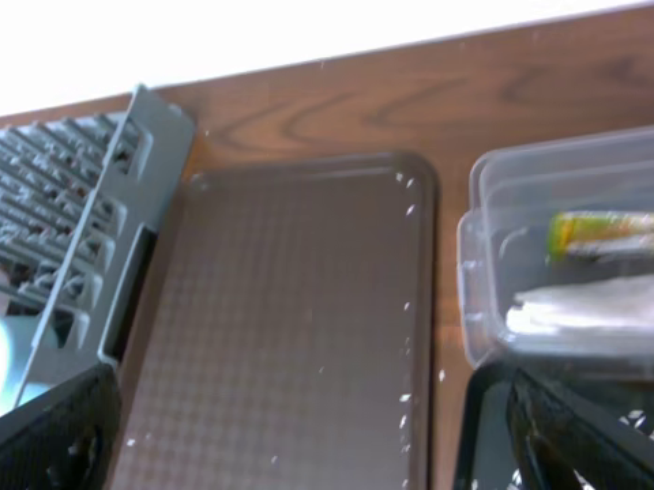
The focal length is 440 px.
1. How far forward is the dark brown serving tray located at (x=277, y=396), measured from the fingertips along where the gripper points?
22.4 centimetres
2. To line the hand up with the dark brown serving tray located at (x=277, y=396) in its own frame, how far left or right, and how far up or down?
left by 2.9 centimetres, down by 21.2 centimetres
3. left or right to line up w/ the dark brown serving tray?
left
